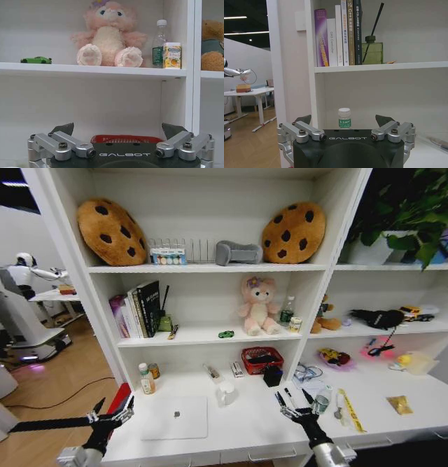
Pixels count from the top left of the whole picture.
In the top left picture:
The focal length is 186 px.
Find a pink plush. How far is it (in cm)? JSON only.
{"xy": [109, 34], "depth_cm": 59.5}
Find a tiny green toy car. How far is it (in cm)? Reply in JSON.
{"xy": [35, 60], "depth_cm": 50.4}
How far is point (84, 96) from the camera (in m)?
0.715
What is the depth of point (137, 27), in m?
0.729
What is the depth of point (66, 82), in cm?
71.7
